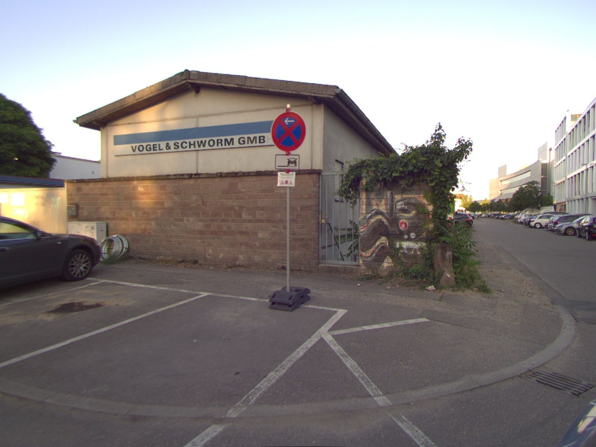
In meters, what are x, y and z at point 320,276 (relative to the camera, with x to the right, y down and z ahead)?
(0.47, 1.08, 7.79)

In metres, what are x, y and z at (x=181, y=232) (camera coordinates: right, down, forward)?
(-3.04, 0.22, 9.68)

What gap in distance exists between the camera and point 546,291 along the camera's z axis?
7.58m

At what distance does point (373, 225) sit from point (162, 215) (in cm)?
564

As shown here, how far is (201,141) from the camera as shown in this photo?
971 cm

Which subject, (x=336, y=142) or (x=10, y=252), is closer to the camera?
(x=10, y=252)

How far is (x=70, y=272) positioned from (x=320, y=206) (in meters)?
5.29

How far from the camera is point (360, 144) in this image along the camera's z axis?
38.5 ft

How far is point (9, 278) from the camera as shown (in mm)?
6358

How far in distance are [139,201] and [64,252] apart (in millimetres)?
3054

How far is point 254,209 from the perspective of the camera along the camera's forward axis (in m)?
8.83

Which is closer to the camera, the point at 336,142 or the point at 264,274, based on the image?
the point at 264,274

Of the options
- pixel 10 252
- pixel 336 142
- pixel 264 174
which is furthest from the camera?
pixel 336 142

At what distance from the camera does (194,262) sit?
9521mm

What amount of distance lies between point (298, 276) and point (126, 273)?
12.3 feet

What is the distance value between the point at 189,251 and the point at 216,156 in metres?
2.48

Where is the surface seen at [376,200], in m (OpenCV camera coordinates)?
(1.64, -0.46, 7.73)

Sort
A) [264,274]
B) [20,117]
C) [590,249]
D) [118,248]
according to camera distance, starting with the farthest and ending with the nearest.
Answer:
[20,117] > [590,249] > [118,248] > [264,274]

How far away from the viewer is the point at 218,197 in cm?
922

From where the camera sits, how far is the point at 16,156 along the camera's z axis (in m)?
18.7

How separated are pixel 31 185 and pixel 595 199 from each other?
174 ft

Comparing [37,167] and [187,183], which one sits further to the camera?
[37,167]

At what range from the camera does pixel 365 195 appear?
7788 mm
